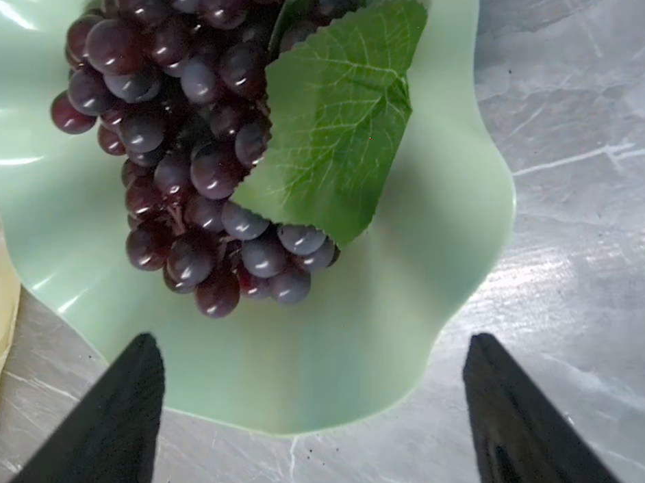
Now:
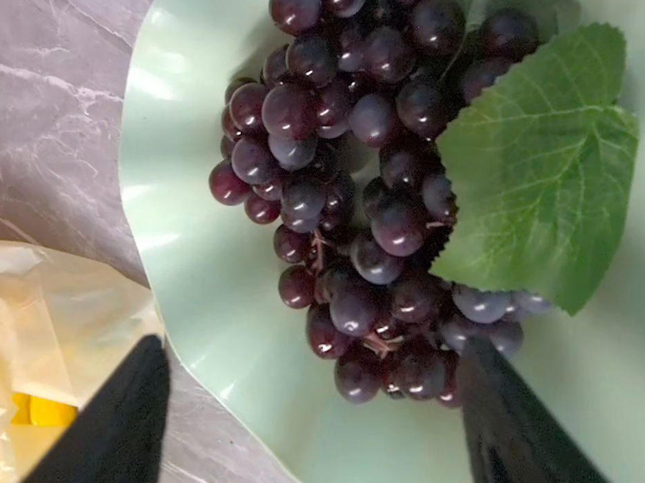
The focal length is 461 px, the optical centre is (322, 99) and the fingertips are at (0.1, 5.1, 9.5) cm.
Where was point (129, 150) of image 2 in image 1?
out of view
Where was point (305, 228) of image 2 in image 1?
[148, 162]
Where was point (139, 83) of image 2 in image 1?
out of view
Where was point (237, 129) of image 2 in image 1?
[75, 61]
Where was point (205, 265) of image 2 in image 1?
[53, 191]
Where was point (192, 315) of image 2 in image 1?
[38, 238]
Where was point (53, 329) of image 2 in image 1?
out of view
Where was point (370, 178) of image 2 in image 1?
[204, 121]
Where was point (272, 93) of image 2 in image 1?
[97, 26]
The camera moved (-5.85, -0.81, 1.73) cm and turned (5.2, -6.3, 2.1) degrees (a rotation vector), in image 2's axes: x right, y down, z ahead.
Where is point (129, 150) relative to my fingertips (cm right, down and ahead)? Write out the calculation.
Same point in image 1: out of view, so can't triangulate
Depth ≈ 20.4 cm
Right of the camera ≈ -8.5 cm
Down from the camera ≈ 2.1 cm
Offset = (right, down, depth) − fingertips = (-8.5, 2.1, 20.4) − (0.1, 5.1, 9.5) = (-8.6, -3.0, 10.9) cm
Between the fingers? no
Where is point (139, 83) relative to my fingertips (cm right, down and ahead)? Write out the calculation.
Same point in image 1: out of view, so can't triangulate
Depth ≈ 19.7 cm
Right of the camera = (x − centre x) × depth / focal length = (139 − 322) × 19.7 / 461 = -7.8 cm
Down from the camera = (y − centre y) × depth / focal length = (83 − 99) × 19.7 / 461 = -0.7 cm
Offset = (right, down, depth) − fingertips = (-7.8, -0.7, 19.7) − (0.1, 5.1, 9.5) = (-7.9, -5.8, 10.2) cm
Between the fingers? no
